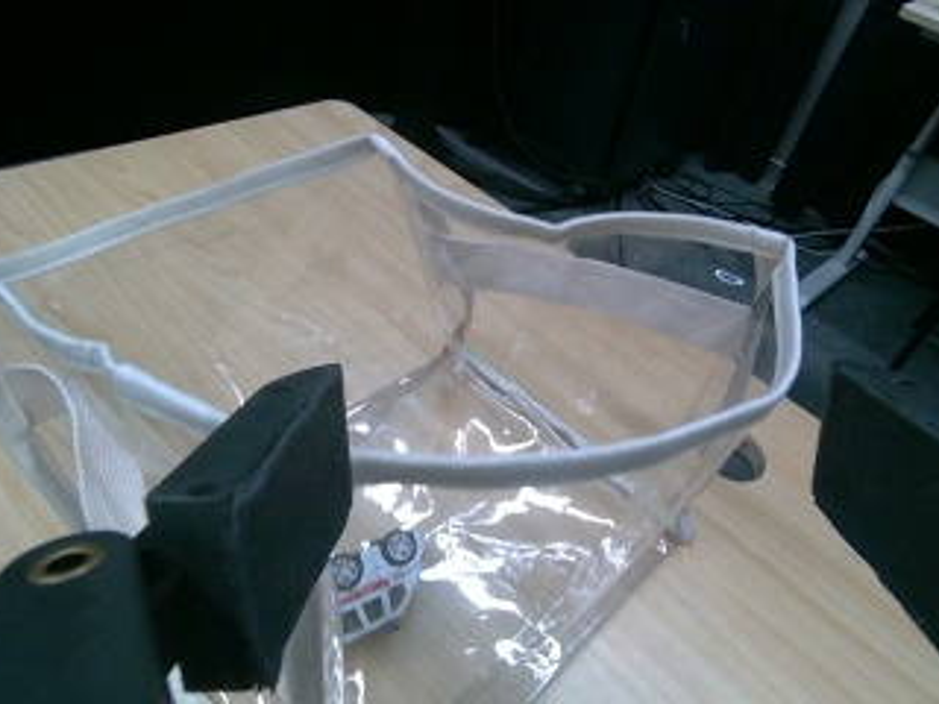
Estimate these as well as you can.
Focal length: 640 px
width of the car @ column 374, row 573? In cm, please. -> 3.7 centimetres
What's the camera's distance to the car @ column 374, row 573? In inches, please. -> 11.3 inches
